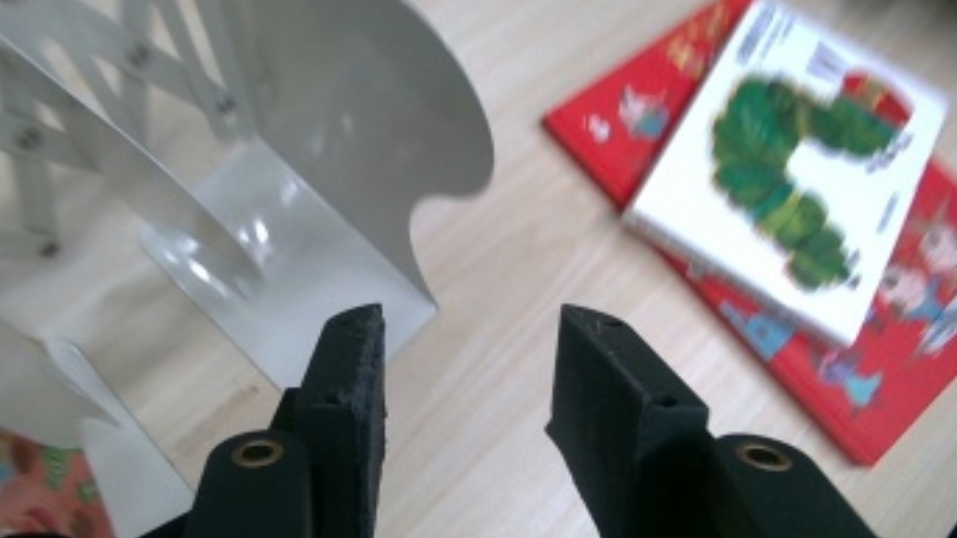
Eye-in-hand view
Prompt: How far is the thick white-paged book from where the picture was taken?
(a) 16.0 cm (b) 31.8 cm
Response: b

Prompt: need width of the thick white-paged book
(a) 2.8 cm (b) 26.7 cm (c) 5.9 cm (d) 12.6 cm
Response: d

